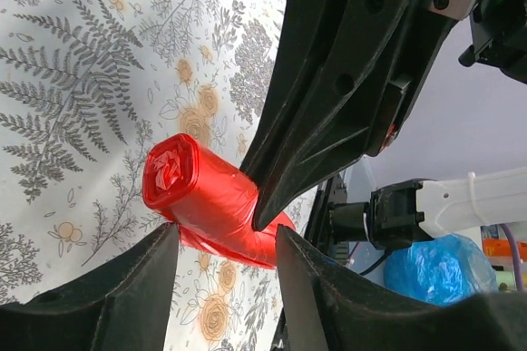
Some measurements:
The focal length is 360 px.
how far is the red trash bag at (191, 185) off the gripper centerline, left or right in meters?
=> 0.012 meters left
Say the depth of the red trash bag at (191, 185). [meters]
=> 0.131 meters
